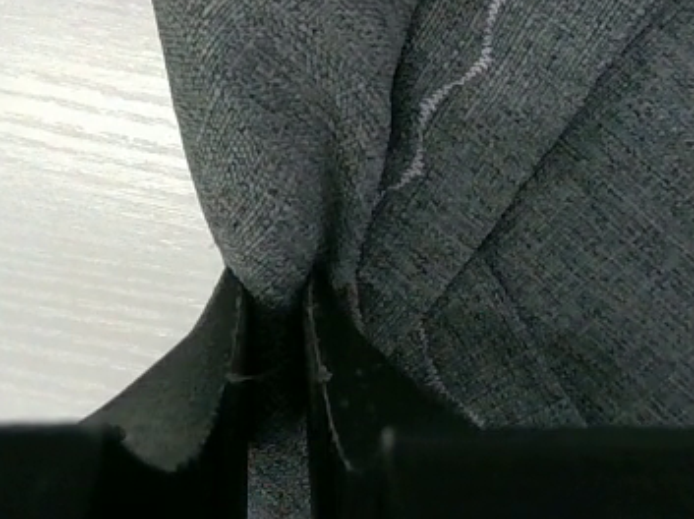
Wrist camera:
Input: How far away from the viewer does pixel (376, 319) sit? Round it.
Output: 0.16 m
Input: Tell me the distance between pixel (510, 187) and pixel (462, 181). Round it.
Output: 0.01 m
Input: How far off is pixel (105, 118) from whoever took this picture? Round it.
Output: 0.15 m
Input: Pixel (518, 179) is how far from the camera? Round it.
Output: 0.14 m
Input: Work out how far pixel (462, 181) is from the camera's viewpoint. Round it.
Output: 0.14 m
Input: If I drew a straight line from pixel (518, 179) to pixel (341, 288), how long would it be? Round it.
Output: 0.04 m
Input: Between pixel (105, 118) and pixel (376, 319), how far is it? Round it.
Output: 0.07 m
Input: is pixel (510, 187) further away than 0.07 m from cam
Output: yes
